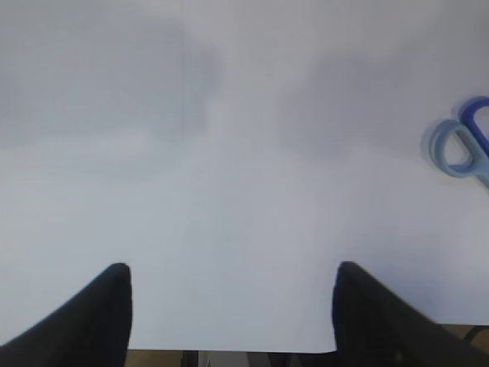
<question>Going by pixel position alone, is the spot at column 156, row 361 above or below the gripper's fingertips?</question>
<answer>Below</answer>
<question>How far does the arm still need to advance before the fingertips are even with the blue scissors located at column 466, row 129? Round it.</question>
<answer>Around 14 centimetres</answer>
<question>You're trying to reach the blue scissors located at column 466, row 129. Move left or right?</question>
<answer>Right</answer>
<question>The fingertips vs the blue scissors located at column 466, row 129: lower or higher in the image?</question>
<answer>Lower</answer>
